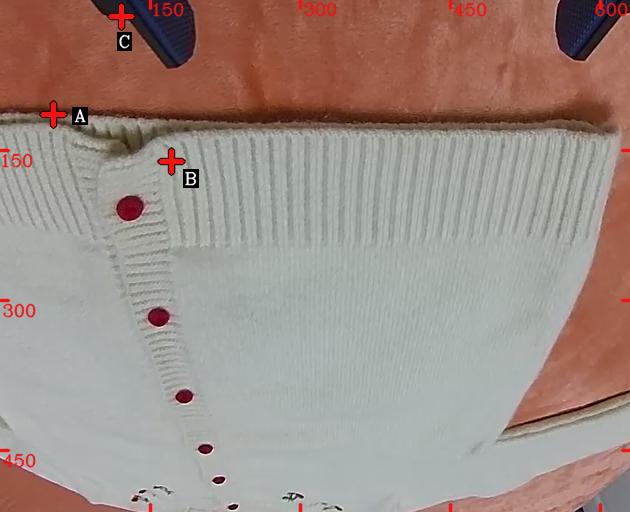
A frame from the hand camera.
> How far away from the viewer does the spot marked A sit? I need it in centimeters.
18.4
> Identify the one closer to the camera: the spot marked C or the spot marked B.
spot marked C
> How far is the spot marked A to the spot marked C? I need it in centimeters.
13.1
